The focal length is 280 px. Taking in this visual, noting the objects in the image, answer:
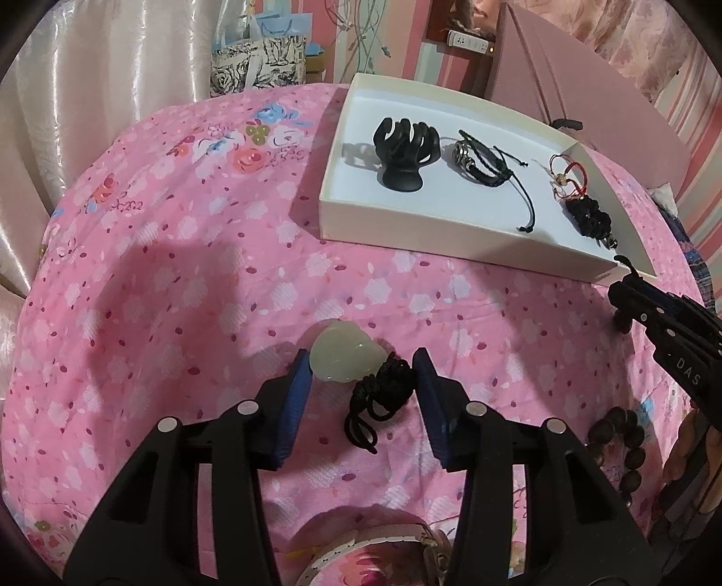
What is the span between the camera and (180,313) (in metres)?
0.12

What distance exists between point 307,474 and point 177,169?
23.6cm

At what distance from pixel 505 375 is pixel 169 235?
0.719 feet

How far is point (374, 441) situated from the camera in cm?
11.5

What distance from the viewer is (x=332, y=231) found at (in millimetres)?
162

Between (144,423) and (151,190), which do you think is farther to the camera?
(151,190)

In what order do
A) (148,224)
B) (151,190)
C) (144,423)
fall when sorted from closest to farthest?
(144,423)
(148,224)
(151,190)

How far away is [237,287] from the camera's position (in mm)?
145

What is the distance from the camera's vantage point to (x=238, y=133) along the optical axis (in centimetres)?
19.1

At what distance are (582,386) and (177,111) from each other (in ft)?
1.68

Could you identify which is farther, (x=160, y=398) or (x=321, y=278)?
(x=321, y=278)

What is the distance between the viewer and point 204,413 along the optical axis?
11.0 centimetres

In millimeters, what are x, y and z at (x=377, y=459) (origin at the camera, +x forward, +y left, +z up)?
(110, -8, -79)

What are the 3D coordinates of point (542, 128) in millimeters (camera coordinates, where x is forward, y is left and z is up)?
(274, -249, 217)

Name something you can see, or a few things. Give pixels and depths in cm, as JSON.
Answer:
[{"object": "pale jade pendant", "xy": [341, 358], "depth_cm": 12.5}, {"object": "pink floral bedspread", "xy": [158, 270], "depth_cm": 14.0}]

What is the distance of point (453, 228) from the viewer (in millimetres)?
149

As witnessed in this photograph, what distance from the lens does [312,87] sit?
27.3 centimetres

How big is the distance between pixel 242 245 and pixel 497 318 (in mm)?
161
